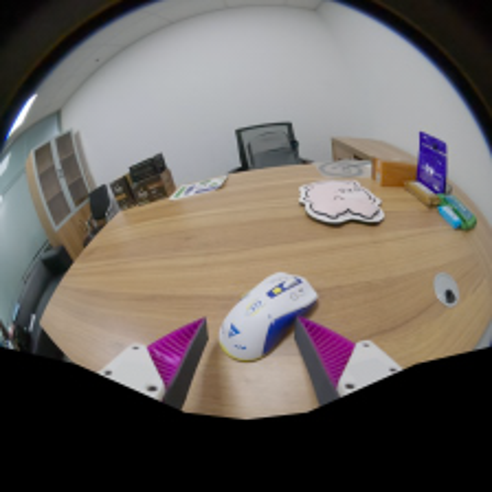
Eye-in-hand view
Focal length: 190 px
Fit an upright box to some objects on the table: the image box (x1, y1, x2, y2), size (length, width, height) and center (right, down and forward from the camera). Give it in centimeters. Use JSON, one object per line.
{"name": "white computer mouse", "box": [220, 272, 318, 360], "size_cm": [11.1, 5.1, 4.3], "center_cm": [2.3, 7.5, 19.2]}

